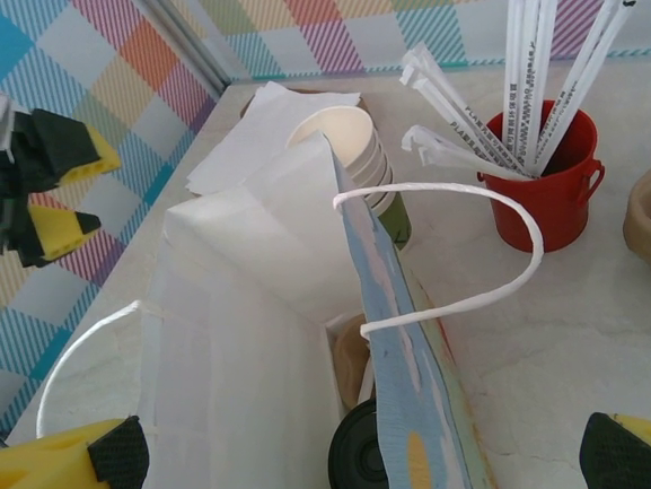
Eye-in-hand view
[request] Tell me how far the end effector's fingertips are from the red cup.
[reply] 13.6 inches
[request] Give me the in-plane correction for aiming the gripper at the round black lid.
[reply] 0.1 inches to the left / 7.0 inches down
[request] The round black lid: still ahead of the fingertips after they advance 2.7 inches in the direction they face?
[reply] Yep
